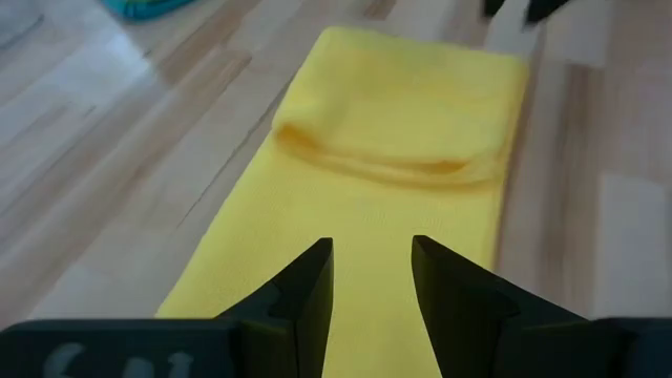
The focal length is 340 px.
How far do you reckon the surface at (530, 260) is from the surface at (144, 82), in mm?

315 mm

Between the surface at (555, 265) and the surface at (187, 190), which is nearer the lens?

the surface at (555, 265)

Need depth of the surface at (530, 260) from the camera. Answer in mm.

175 mm

